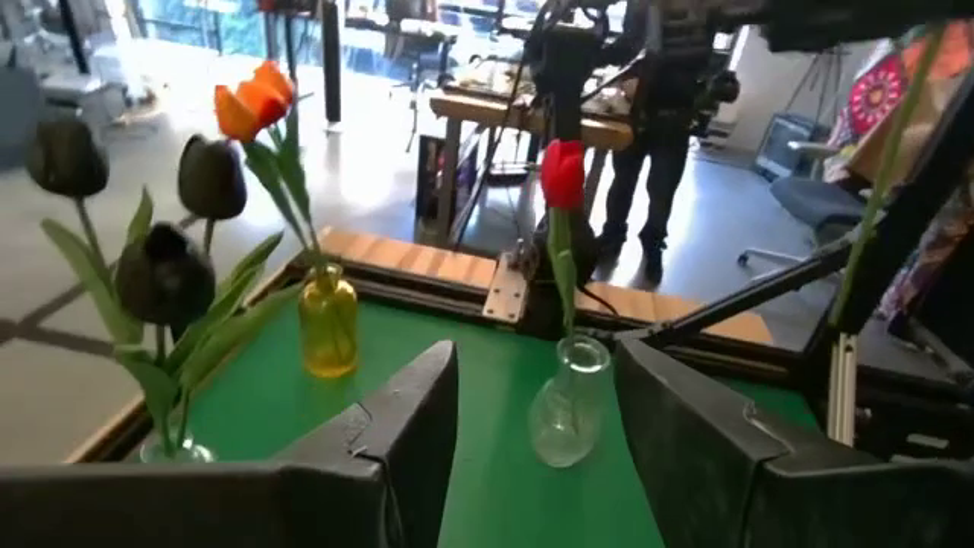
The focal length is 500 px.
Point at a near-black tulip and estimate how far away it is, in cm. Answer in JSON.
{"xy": [163, 271], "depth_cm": 18.0}
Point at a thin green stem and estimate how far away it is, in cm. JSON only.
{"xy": [843, 294], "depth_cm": 57.9}
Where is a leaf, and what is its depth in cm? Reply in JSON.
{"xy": [63, 235], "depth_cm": 27.8}
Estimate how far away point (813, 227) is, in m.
2.294
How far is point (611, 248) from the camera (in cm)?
277.1
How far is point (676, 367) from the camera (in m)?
0.089
